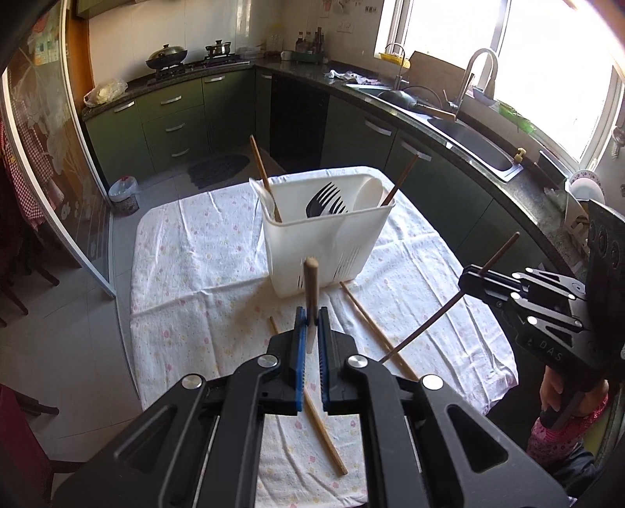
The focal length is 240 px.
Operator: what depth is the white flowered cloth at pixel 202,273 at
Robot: 0.355 meters
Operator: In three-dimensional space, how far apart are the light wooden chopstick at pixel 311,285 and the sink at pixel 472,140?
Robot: 1.151 meters
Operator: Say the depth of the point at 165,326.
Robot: 0.295 meters
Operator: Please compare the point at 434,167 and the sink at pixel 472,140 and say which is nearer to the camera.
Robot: the point at 434,167
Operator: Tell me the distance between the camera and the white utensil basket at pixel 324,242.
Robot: 0.261 meters
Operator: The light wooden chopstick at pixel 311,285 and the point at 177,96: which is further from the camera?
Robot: the point at 177,96
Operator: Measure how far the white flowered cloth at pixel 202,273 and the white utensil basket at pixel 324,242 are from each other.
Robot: 0.213 meters
